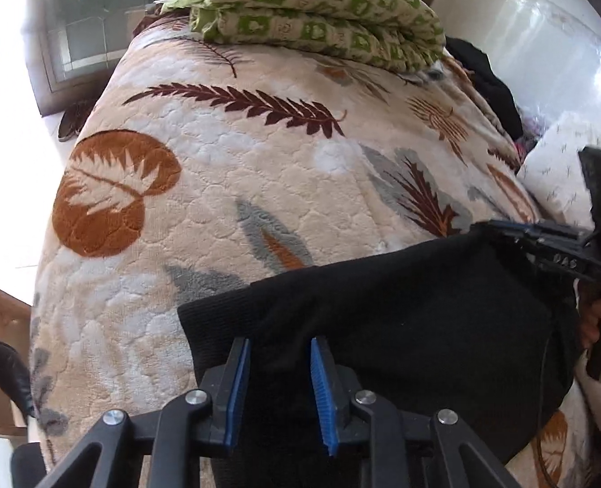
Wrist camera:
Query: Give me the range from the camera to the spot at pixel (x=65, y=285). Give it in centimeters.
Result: About 12 cm from the camera.
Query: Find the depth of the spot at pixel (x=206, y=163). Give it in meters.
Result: It's 0.19 m away.
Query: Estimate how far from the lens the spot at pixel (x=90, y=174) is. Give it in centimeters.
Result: Its depth is about 17 cm.
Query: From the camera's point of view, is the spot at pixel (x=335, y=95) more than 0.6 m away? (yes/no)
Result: no
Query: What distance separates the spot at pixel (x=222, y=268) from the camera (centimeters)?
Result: I'd say 15 cm.
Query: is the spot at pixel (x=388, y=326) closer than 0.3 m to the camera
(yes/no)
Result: yes
